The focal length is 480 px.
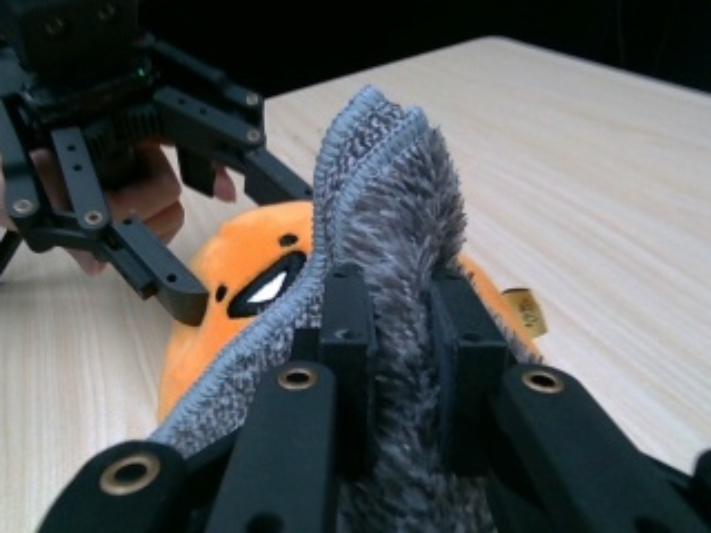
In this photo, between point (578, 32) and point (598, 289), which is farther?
point (578, 32)

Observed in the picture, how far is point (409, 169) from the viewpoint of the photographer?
92 millimetres

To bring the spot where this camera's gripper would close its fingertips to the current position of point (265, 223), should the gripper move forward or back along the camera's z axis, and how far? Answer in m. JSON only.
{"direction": "forward", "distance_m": 0.054}

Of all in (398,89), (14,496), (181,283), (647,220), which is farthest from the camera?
(398,89)

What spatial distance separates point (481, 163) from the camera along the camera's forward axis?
0.39m

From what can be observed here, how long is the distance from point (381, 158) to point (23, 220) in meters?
0.13

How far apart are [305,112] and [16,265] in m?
0.30

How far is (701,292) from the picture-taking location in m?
0.26

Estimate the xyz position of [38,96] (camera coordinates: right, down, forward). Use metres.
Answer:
(-0.115, -0.062, 0.172)

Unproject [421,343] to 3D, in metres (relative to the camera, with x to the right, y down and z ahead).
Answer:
(0.012, 0.014, 0.086)

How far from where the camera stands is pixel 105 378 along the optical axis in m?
0.25

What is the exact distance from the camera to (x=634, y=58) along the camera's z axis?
4.452ft

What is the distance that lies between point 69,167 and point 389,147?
13.0 centimetres

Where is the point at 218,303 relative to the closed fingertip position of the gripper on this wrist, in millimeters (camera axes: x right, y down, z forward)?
(-49, 3, 38)

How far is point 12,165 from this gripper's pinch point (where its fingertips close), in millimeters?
138

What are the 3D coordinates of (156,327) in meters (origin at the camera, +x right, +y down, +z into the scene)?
(-0.116, 0.036, 0.277)

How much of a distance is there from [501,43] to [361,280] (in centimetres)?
62.6

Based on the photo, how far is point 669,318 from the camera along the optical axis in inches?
9.77

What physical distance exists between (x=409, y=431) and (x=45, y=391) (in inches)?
9.55

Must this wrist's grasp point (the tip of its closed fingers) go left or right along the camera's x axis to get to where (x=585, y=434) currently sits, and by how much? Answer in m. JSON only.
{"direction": "right", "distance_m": 0.021}

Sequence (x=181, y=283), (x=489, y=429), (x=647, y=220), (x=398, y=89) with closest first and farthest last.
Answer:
(x=489, y=429)
(x=181, y=283)
(x=647, y=220)
(x=398, y=89)

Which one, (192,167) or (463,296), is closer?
(463,296)

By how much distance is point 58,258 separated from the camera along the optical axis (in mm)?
340

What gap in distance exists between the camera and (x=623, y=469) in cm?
5.2

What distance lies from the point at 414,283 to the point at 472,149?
0.34 m

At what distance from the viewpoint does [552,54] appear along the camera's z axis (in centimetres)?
56.5

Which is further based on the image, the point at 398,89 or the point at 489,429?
the point at 398,89
